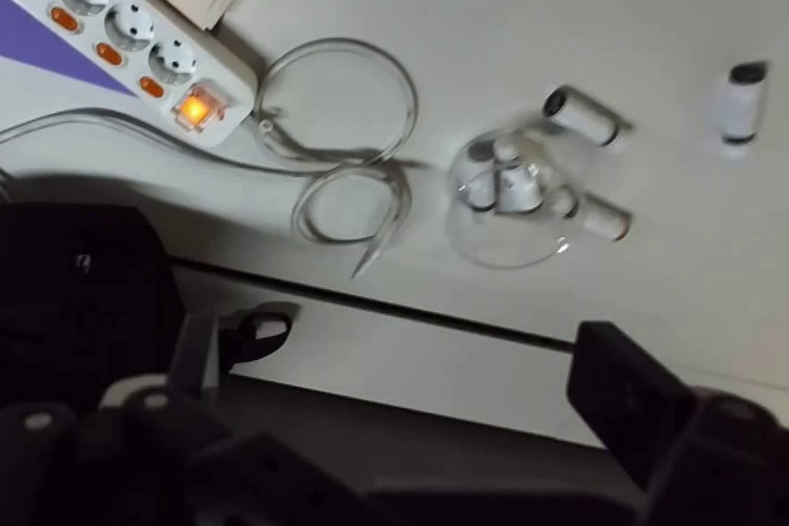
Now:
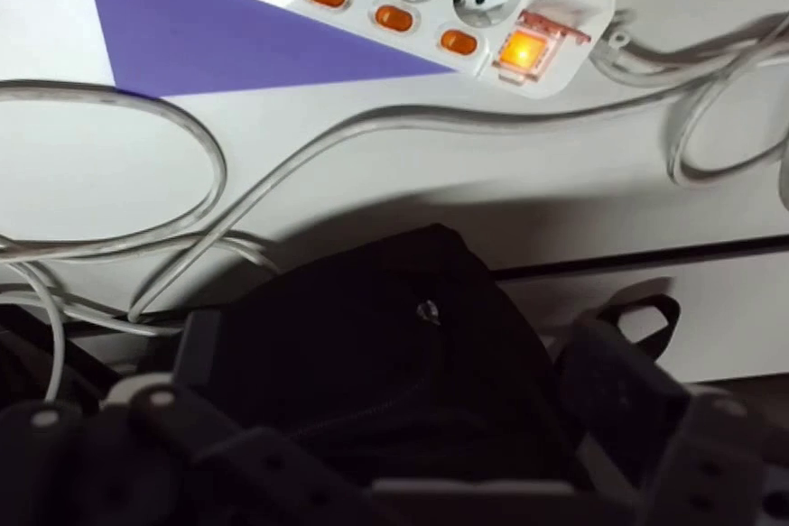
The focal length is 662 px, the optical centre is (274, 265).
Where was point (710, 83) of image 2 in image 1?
[321, 176]
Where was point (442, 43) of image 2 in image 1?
[140, 83]
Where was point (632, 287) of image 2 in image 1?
[271, 303]
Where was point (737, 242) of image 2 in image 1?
[345, 295]
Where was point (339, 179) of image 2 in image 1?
[70, 148]
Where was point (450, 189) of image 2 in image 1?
[150, 186]
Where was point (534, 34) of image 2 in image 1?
[203, 102]
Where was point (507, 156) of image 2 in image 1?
[193, 177]
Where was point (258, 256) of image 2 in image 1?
out of view
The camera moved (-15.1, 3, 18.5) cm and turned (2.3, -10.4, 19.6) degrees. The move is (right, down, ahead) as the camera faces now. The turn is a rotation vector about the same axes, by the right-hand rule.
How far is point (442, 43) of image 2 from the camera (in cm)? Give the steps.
Match in image 1: (140, 83)
Lens distortion: small
With the camera's turn undone = (140, 83) rotated by (-2.3, 10.4, -19.6) degrees = (214, 149)
Disparity in x = 214 - 442 = -228 px
Pixels from centre = 214 - 274 = -60 px
Depth = (focal length * move right - pixels from centre * move ahead) / disparity = (662 * (-15.1) - (-60) * 18.5) / (-228) = (-9996.2 - (-1110)) / (-228) = -8886.2 / (-228) = 39.0 cm
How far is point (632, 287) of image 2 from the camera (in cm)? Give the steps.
Match in image 1: (271, 303)
Lens distortion: small
With the camera's turn undone = (271, 303) rotated by (-2.3, 10.4, -19.6) degrees = (408, 308)
Disparity in x = 408 - 632 = -224 px
Pixels from centre = 408 - 274 = 134 px
Depth = (focal length * move right - pixels from centre * move ahead) / disparity = (662 * (-15.1) - 134 * 18.5) / (-224) = (-9996.2 - 2479) / (-224) = -12475.2 / (-224) = 55.7 cm
